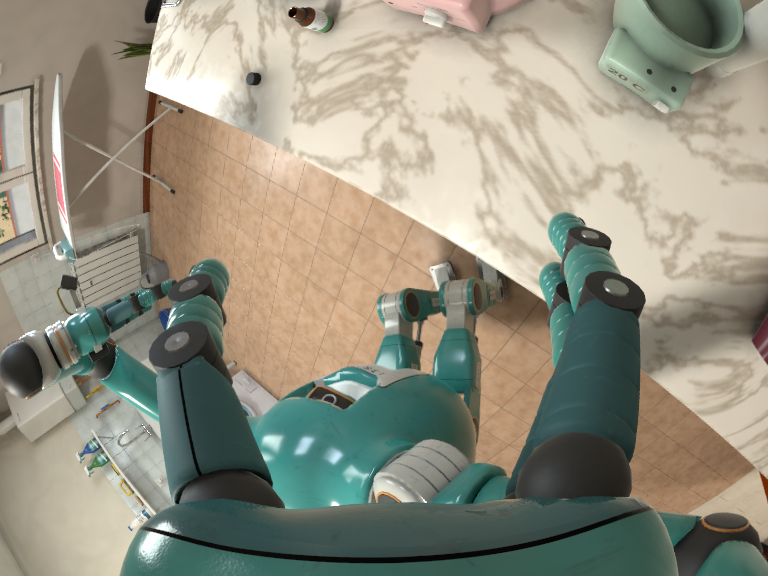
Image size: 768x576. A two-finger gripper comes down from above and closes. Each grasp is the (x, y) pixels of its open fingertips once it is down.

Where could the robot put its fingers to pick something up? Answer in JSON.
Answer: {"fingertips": [[302, 34], [318, 2]]}

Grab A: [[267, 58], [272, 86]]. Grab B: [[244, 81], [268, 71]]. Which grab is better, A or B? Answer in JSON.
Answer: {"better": "B", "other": "misses"}

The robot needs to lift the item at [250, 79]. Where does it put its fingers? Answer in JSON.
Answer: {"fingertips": [[254, 91], [258, 66]]}

